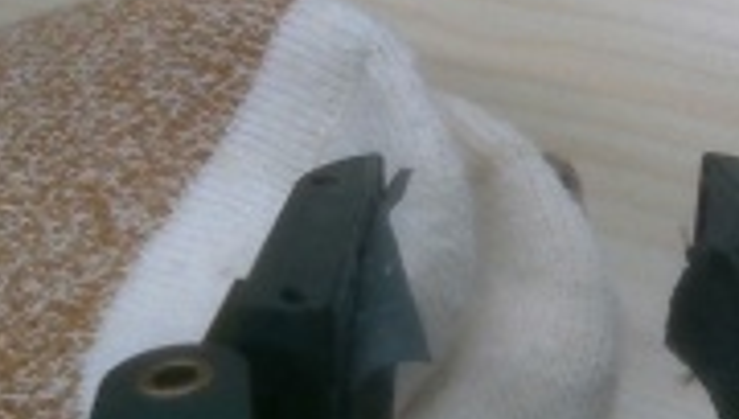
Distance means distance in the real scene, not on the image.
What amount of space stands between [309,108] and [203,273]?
0.036m

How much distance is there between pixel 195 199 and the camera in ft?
0.545

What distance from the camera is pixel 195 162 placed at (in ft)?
0.522

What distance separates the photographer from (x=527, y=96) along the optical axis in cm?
20.9

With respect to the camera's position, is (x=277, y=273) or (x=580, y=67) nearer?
(x=277, y=273)

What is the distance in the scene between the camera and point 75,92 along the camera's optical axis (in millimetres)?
174

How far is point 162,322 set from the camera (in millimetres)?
139

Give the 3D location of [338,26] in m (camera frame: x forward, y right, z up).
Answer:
(0.165, -0.005, 0.034)

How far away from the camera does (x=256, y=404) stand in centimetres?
7.2

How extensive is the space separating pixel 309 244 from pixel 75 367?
2.91 inches

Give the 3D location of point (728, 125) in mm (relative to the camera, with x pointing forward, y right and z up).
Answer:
(193, 81, 19)

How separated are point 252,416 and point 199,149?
99 millimetres

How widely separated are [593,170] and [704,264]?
10.6 cm

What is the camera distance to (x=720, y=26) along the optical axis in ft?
0.676

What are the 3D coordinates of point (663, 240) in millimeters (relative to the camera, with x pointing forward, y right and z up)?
(184, 62, -7)

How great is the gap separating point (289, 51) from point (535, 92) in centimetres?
7.1

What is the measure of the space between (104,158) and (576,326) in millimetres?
91

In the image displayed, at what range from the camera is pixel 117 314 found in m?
0.147

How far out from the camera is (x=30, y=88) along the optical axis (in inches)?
7.01
